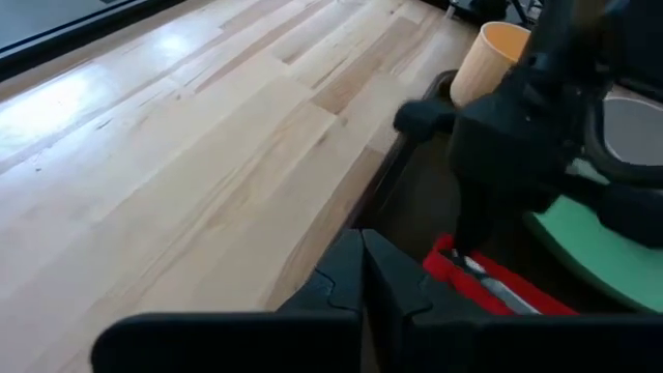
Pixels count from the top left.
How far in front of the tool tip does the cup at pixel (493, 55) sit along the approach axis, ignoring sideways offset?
Around 267 millimeters forward.
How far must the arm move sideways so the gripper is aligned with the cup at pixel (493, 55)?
Approximately 150 millimeters to the right.
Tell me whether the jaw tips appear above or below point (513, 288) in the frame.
In the frame, the jaw tips are above point (513, 288).
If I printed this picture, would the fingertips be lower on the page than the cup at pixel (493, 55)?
Yes.
